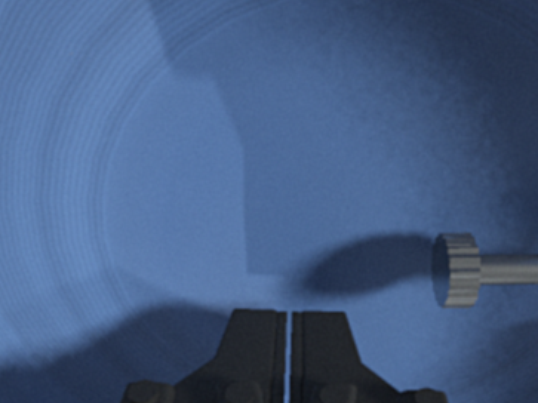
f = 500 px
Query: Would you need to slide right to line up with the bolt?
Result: Yes
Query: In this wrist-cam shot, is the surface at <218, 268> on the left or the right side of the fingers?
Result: Left
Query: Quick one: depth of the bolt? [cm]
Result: 9.2 cm
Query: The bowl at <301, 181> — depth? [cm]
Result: 9.4 cm
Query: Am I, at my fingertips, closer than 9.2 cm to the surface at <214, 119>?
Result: Yes
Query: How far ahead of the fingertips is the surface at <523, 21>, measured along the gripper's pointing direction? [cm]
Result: 0.7 cm
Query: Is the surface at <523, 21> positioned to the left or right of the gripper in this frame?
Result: Right
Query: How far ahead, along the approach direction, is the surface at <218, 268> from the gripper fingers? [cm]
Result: 1.0 cm
